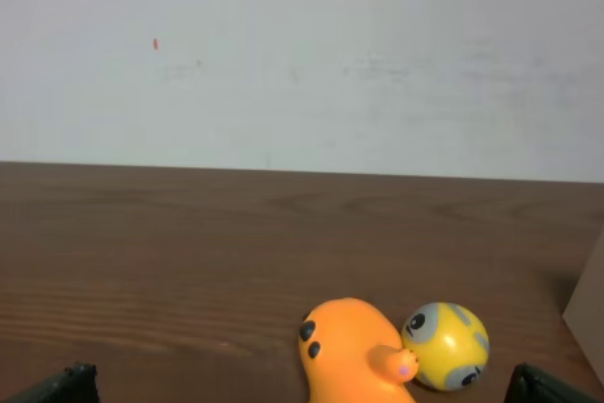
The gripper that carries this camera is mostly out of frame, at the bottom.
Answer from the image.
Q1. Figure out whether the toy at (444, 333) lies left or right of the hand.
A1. Hmm, right.

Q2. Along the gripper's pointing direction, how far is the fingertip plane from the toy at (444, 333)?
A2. Looks like 154 mm.

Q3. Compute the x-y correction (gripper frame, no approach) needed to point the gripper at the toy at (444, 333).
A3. Go 98 mm to the right and 108 mm down.

